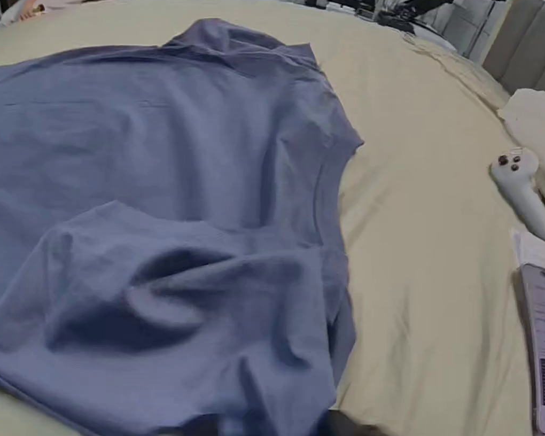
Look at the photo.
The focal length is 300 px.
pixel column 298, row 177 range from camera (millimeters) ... 253
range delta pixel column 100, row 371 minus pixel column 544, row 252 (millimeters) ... -120
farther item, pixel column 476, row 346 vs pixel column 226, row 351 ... pixel column 476, row 346
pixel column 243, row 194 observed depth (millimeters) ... 230
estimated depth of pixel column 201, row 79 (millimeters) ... 349
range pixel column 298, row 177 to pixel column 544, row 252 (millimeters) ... 289
